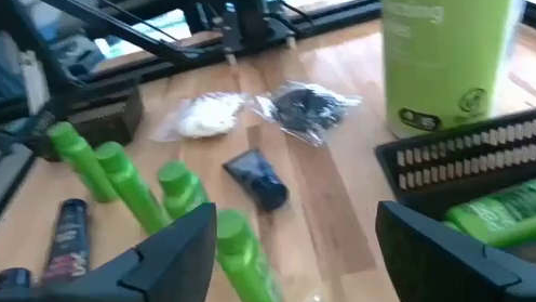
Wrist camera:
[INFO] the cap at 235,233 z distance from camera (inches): 7.7
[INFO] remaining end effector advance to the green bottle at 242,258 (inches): 2.9
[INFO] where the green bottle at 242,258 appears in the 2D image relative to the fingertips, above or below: below
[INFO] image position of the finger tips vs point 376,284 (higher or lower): higher
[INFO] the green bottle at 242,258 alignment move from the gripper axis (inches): left: 1.0, down: 2.9
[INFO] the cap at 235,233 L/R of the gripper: left
